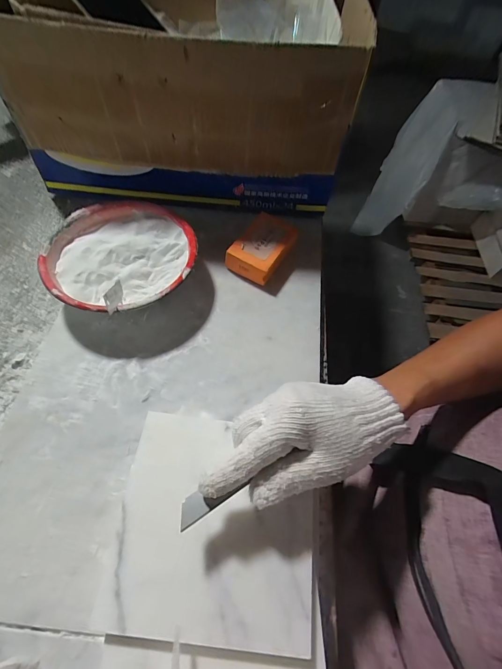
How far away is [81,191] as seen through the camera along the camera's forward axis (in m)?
0.478

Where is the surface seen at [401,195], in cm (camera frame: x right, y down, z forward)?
(56.1, -51.9, 122.2)

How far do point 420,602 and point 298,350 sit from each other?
0.243m

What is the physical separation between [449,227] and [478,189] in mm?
214

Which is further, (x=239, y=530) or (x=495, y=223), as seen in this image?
(x=495, y=223)

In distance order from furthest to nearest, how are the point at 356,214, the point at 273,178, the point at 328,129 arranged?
the point at 356,214, the point at 273,178, the point at 328,129

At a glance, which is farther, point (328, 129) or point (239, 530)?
point (328, 129)

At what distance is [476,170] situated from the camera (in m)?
1.146

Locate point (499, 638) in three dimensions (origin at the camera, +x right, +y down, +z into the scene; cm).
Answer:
(16.6, 20.3, 21.9)

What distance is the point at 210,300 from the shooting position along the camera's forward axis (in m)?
0.410

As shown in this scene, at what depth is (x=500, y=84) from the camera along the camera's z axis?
3.433 feet

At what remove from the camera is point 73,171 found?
452 millimetres

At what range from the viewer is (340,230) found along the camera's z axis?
4.969 ft

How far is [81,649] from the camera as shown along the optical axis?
0.237 metres

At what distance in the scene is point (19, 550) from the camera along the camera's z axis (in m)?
0.265

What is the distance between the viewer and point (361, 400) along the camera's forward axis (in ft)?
0.823

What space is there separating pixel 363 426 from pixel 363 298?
1237mm

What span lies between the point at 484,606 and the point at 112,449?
1.033 feet

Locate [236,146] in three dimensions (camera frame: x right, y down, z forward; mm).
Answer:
(-18, -234, 407)

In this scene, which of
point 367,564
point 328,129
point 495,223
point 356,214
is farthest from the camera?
point 356,214

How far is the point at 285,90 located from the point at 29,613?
0.507 meters

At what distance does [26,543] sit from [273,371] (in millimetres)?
264
